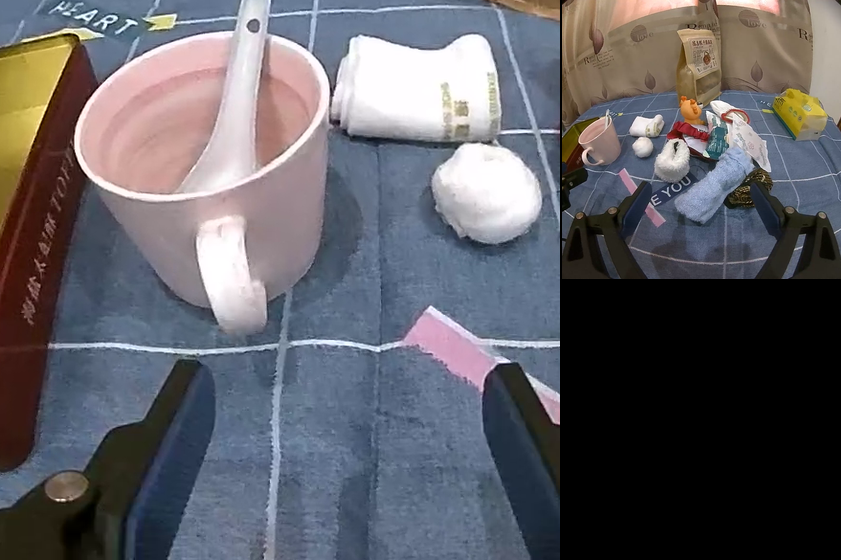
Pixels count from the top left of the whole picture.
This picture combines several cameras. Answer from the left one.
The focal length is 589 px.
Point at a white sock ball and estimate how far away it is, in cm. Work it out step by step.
Location: (486, 191)
Opposite edges: (450, 157), (525, 233)
Size in the image = √((525 - 450)² + (233 - 157)²) = 107 px
True size ≈ 4.5 cm
Distance = focal length · true size / size in the image = 589 · 4.5 / 107 = 24.8 cm
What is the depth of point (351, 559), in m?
0.162
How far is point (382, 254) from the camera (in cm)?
25.0
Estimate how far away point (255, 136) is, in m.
0.241
